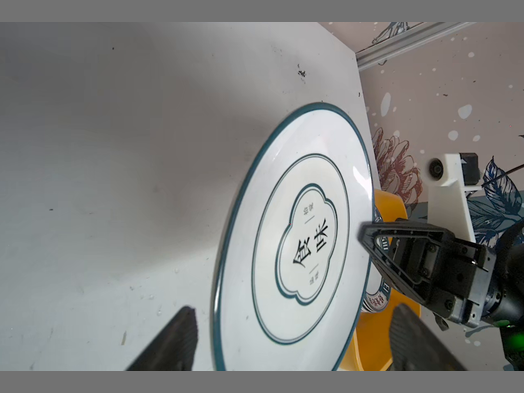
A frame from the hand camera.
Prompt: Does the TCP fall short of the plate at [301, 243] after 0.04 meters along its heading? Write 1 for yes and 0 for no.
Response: 1

